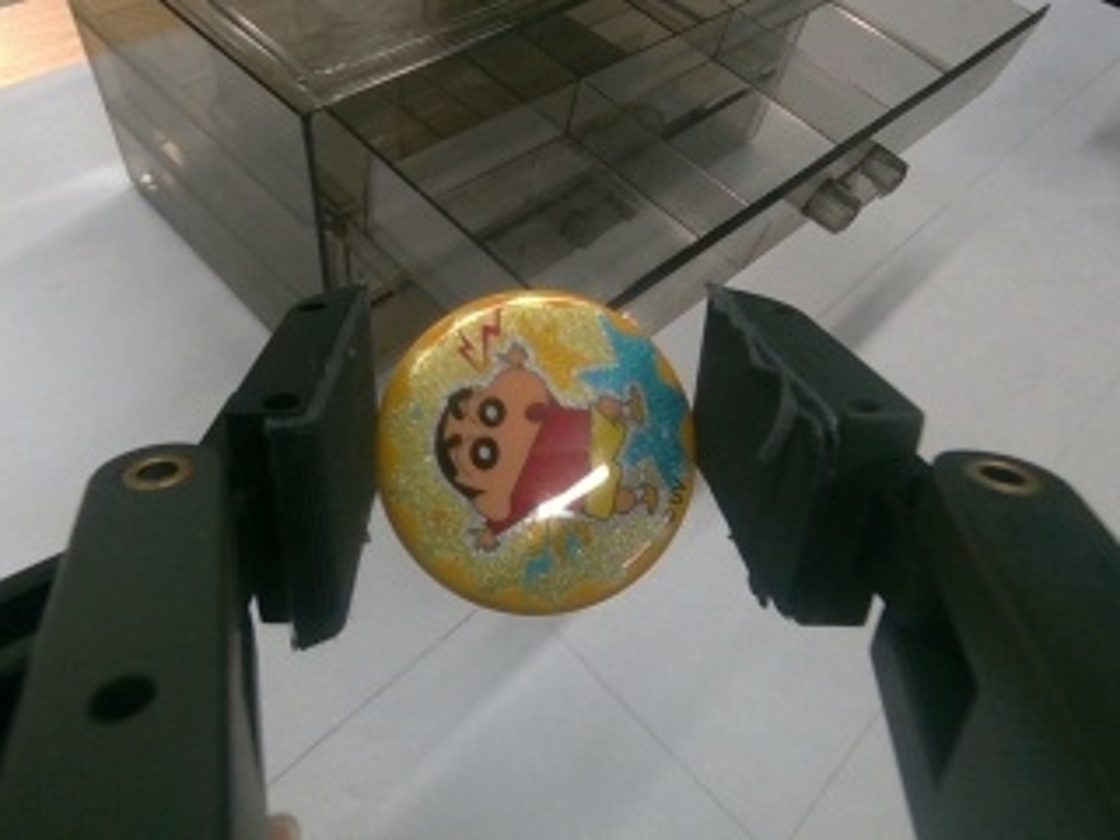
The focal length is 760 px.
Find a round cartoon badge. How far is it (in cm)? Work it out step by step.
Position in the image: (533, 418)
Edges: (535, 292), (535, 610)
Apparent span = 610 - 292 = 318 px
True span ≈ 4.0 cm
Depth = focal length × true span / apparent span = 760 × 4.0 / 318 = 9.6 cm
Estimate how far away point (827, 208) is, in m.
0.19
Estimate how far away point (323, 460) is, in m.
0.08
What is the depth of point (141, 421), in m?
0.23
